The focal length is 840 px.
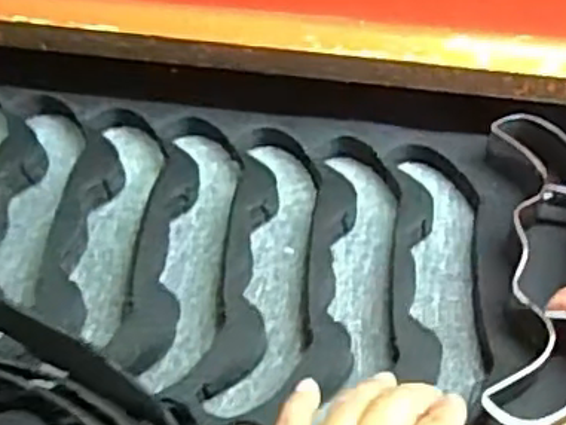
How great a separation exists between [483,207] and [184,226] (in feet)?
0.642

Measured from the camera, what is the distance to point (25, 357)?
0.479 m

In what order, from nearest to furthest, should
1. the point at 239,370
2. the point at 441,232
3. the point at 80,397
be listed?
the point at 80,397, the point at 239,370, the point at 441,232

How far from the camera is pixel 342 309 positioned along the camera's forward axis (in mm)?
514

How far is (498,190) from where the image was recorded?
0.528 meters

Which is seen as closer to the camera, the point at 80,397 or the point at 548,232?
the point at 80,397

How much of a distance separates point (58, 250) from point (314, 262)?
0.156 m

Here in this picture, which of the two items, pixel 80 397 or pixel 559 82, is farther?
pixel 559 82

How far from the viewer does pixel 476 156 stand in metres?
0.545

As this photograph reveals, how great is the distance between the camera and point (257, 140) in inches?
23.35

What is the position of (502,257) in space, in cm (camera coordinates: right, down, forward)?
(13.3, 2.7, 49.5)

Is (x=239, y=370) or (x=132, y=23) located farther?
(x=132, y=23)

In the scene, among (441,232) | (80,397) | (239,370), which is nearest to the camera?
(80,397)

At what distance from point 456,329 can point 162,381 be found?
0.177 m

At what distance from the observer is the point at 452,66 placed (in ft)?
1.682

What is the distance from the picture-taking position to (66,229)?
0.535 meters

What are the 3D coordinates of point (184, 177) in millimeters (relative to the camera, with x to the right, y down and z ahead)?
(-64, -23, 566)

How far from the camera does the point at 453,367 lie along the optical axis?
487mm

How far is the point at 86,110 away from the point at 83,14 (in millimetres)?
70

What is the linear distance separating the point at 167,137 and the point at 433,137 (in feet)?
0.600

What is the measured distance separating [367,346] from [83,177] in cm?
21.1

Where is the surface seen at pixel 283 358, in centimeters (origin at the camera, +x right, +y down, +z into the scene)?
(0.0, 8.7, 49.8)

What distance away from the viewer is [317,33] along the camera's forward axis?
53.9cm
